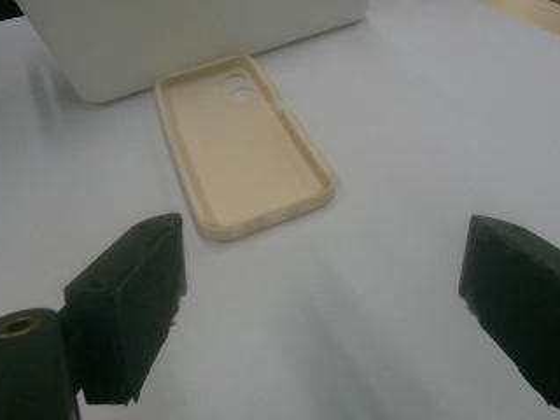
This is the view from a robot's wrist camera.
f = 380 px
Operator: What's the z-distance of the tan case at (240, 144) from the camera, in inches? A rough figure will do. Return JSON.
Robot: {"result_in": 10}
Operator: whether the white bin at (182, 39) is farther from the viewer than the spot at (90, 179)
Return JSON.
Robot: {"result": true}
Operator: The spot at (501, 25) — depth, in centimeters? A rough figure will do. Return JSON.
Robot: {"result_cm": 33}
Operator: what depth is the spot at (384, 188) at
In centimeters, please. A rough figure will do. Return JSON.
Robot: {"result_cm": 22}
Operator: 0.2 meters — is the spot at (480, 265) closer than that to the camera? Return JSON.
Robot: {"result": true}
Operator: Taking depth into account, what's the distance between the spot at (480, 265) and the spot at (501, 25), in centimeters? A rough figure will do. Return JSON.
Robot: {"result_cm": 33}
